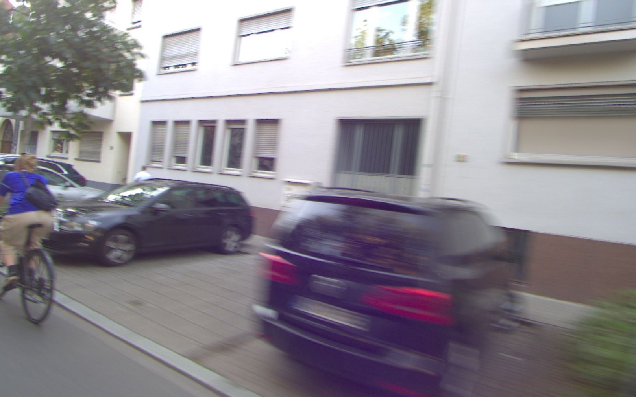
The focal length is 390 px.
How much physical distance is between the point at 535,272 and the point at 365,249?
624 centimetres

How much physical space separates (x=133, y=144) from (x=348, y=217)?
1423 centimetres

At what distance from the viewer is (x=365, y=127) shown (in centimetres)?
1227

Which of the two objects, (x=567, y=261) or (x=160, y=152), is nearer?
(x=567, y=261)

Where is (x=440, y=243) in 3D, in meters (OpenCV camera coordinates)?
(0.83, 0.30, 2.66)

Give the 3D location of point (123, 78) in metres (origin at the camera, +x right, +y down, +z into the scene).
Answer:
(-4.29, -2.55, 8.50)

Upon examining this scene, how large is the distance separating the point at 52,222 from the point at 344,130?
836 centimetres

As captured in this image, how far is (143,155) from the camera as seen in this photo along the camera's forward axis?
15154 millimetres

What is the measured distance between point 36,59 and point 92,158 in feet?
33.5

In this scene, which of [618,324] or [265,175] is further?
[265,175]

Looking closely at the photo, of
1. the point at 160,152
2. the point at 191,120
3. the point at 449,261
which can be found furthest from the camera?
the point at 160,152

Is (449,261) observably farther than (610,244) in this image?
No

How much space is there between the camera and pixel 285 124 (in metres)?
11.4

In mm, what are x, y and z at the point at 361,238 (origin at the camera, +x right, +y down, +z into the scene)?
(386, 342, 3456)

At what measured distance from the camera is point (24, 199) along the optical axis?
148 inches

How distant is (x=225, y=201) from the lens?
334 inches

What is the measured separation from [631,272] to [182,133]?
13.3 metres

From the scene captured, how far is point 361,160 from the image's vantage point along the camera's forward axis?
482 inches

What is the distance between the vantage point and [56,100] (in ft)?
29.8

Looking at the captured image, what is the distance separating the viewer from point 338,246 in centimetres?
351

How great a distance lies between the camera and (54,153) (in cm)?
1975

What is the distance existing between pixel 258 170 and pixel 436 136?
571 cm

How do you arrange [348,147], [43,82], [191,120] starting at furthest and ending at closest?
1. [191,120]
2. [348,147]
3. [43,82]
